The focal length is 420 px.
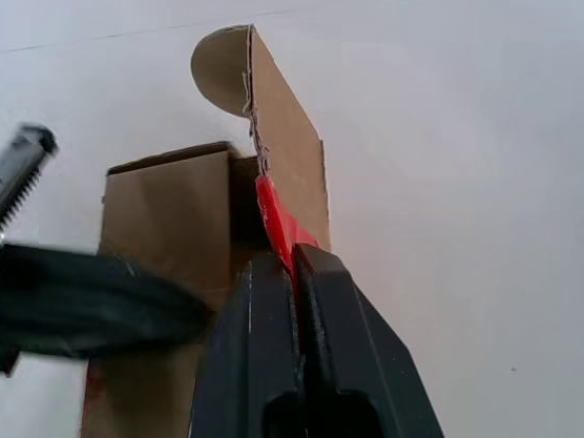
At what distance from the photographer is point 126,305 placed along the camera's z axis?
0.385ft

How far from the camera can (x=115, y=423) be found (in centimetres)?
12.1

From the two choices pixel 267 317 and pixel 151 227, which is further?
pixel 151 227

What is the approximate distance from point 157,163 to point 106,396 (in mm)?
82

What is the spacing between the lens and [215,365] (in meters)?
0.059

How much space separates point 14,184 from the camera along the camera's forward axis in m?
0.133

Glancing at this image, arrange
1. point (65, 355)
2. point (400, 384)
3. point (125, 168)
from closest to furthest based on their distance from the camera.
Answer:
point (400, 384) < point (65, 355) < point (125, 168)

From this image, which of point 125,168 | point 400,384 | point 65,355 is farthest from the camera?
point 125,168

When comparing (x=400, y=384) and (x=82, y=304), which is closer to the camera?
(x=400, y=384)

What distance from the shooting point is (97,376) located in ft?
0.424

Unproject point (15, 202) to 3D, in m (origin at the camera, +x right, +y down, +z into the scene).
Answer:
(-0.094, -0.006, 0.134)

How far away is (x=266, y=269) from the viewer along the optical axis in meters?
0.076

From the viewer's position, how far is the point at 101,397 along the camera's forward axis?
127mm

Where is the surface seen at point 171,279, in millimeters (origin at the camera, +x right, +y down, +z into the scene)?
(-39, 20, 131)

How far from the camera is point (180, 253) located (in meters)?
0.135

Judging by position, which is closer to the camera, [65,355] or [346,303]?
[346,303]

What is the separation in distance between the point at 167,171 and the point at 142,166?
1.3cm

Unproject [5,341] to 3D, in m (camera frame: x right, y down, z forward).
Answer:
(-0.086, 0.037, 0.117)

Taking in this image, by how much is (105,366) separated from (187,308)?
0.131 ft

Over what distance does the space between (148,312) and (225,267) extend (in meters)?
0.026

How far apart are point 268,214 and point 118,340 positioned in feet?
0.211

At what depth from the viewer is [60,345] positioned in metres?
0.114

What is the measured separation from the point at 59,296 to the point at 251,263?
2.87 inches
